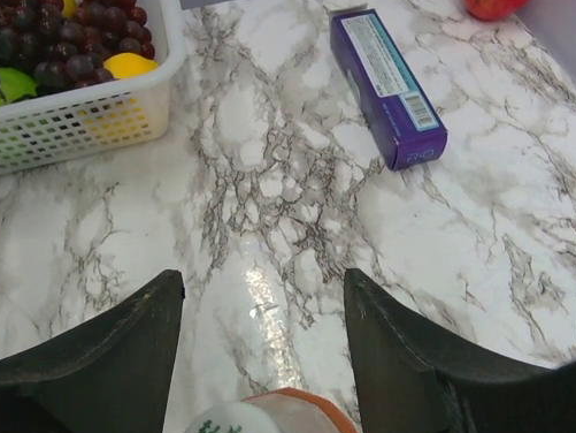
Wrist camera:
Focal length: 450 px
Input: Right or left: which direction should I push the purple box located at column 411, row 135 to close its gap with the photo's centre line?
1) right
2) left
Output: 2) left
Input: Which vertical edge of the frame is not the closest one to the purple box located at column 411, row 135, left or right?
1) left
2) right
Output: 1) left
